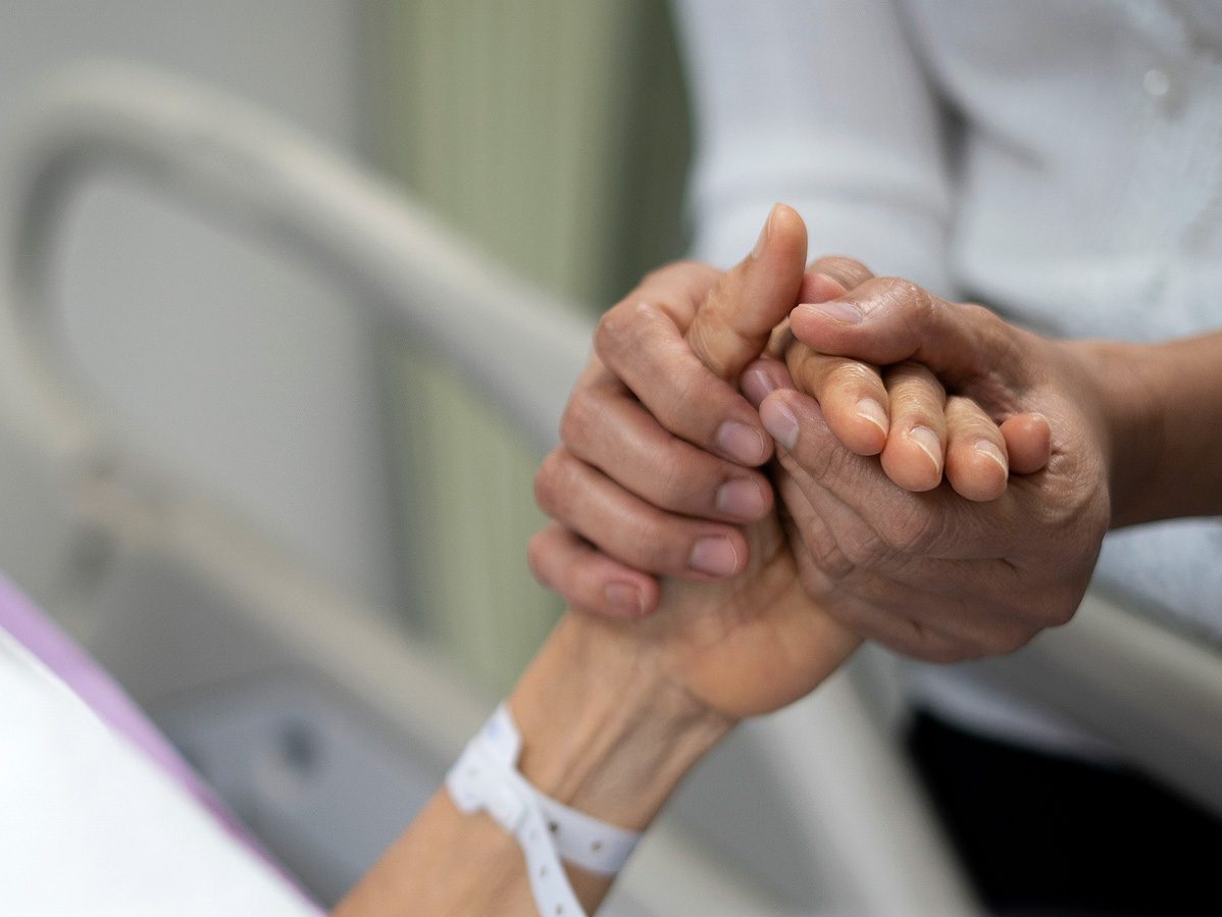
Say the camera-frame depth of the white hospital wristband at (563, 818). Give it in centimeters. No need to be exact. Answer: 53 cm
